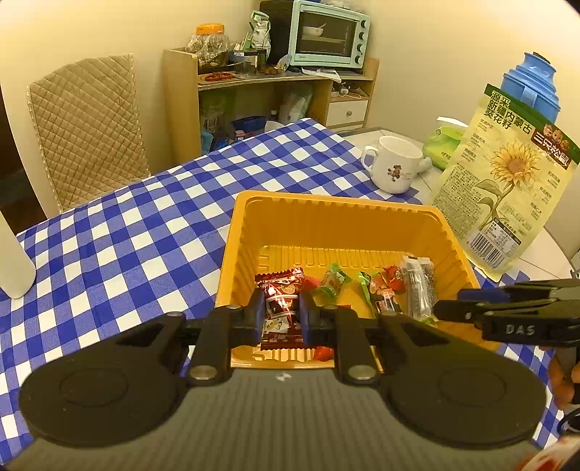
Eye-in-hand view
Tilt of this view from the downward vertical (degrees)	44
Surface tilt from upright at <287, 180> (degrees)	90
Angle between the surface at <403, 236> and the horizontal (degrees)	75
